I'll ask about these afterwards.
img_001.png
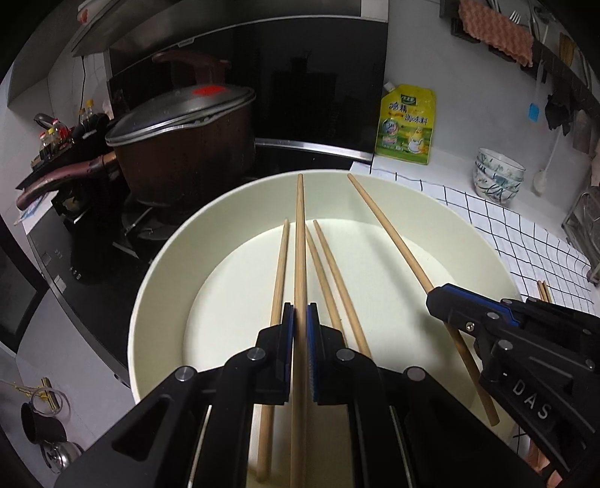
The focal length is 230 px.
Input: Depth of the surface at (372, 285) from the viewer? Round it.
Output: 20 centimetres
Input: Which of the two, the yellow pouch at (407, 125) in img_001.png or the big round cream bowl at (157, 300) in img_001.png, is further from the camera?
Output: the yellow pouch
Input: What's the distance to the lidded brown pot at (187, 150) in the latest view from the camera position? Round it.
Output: 18 centimetres
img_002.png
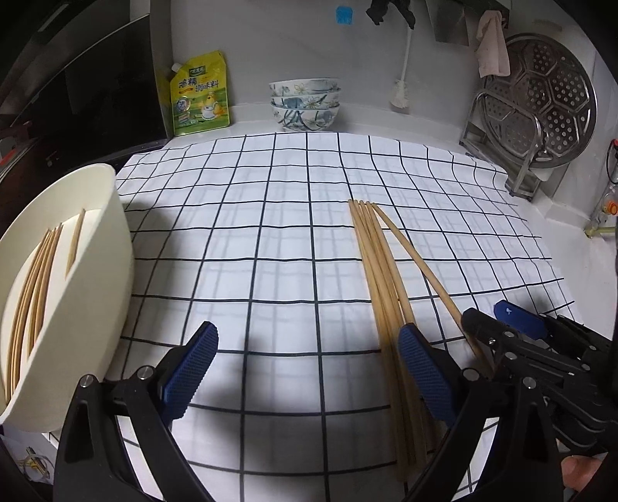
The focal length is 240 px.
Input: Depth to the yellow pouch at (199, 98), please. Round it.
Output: 36 centimetres
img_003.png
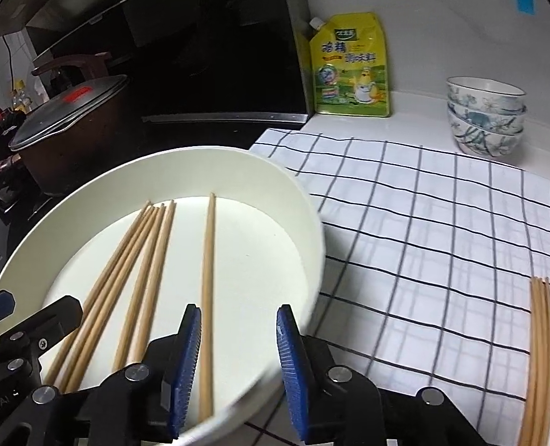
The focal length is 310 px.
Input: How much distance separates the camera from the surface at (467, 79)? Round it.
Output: 35 centimetres
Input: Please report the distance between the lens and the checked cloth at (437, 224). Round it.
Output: 28 centimetres
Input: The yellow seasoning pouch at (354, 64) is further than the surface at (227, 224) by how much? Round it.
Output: 16 centimetres
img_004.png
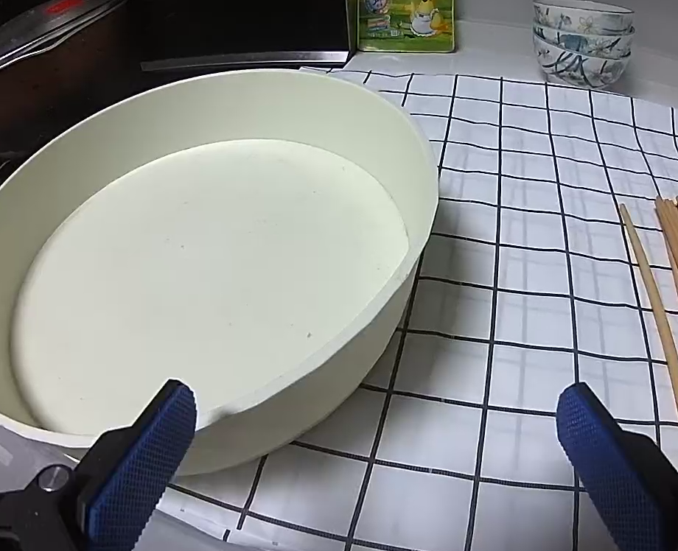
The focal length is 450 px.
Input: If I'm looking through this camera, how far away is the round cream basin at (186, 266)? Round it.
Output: 26 centimetres
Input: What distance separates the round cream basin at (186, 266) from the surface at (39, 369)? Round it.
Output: 11 centimetres
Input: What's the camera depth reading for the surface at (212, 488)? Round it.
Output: 18 centimetres
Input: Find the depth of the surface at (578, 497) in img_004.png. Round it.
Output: 16 centimetres
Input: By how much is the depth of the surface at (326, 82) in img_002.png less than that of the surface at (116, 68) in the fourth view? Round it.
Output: 6 centimetres
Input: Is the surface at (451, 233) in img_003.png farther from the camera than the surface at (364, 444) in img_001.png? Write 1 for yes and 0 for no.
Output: 1
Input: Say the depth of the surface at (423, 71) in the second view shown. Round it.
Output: 34 centimetres
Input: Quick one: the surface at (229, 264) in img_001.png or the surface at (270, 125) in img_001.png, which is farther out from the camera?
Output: the surface at (270, 125) in img_001.png
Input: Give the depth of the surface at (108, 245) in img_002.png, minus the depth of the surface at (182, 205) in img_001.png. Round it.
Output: -11 centimetres
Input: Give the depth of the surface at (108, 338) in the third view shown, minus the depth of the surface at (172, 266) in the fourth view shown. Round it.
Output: -5 centimetres
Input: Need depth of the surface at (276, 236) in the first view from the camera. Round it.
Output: 24 centimetres
